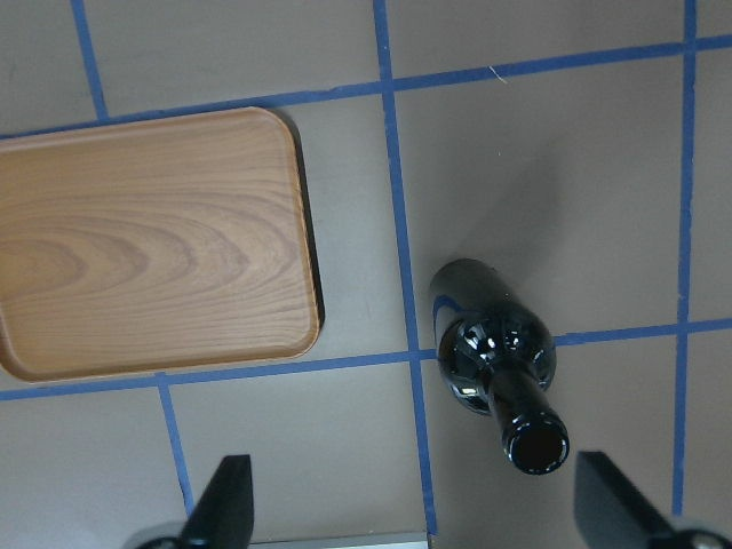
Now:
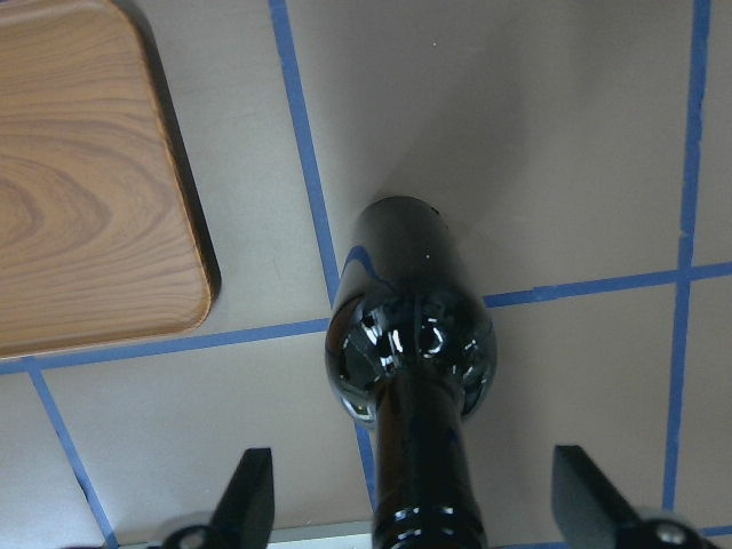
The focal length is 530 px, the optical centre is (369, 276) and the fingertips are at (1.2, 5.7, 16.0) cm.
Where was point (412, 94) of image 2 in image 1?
[481, 187]
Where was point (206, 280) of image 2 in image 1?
[317, 316]
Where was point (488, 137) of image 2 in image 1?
[535, 220]
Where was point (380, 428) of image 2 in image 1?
[491, 396]
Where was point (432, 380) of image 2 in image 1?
[520, 368]
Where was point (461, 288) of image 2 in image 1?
[531, 314]
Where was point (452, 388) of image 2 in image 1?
[533, 373]
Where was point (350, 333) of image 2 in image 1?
[457, 344]
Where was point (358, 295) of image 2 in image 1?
[459, 320]
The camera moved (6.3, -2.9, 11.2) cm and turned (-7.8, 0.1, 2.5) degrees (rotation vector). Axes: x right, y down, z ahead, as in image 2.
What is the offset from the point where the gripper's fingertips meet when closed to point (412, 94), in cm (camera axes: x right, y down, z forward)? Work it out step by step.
In image 1: (481, 187)
Lens distortion: small
With the camera's turn undone = (481, 187) rotated by (7.8, -0.1, -2.5) degrees = (478, 106)
Parallax in x = 478 - 412 = 66 px
Pixels from centre = 478 - 369 = 109 px
Depth = (focal length * move right - pixels from centre * move ahead) / parallax = (530 * 6.3 - 109 * 11.2) / 66 = (3339 - 1220.8) / 66 = 2118.2 / 66 = 32.1 cm
Right of the camera = (x - centre x) * depth / focal length = (412 - 369) * 32.1 / 530 = 2.6 cm
Down from the camera = (y - centre y) * depth / focal length = (94 - 276) * 32.1 / 530 = -11.0 cm
From the fingertips = (right, down, depth) - fingertips = (2.6, -11.0, 32.1) - (1.2, 5.7, 16.0) = (1.4, -16.7, 16.1) cm
If I closed now, would that point be between the fingertips? no
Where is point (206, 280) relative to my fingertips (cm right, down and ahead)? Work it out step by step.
In image 1: (317, 316)
Lens distortion: small
With the camera's turn undone = (317, 316) rotated by (7.8, -0.1, -2.5) degrees = (316, 246)
Parallax in x = 316 - 206 = 110 px
Pixels from centre = 316 - 369 = -53 px
Depth = (focal length * move right - pixels from centre * move ahead) / parallax = (530 * 6.3 - (-53) * 11.2) / 110 = (3339 - (-593.6)) / 110 = 3932.6 / 110 = 35.8 cm
Right of the camera = (x - centre x) * depth / focal length = (206 - 369) * 35.8 / 530 = -11.0 cm
Down from the camera = (y - centre y) * depth / focal length = (280 - 276) * 35.8 / 530 = 0.3 cm
From the fingertips = (right, down, depth) - fingertips = (-11.0, 0.3, 35.8) - (1.2, 5.7, 16.0) = (-12.2, -5.4, 19.8) cm
If I closed now, would that point be between the fingertips? no
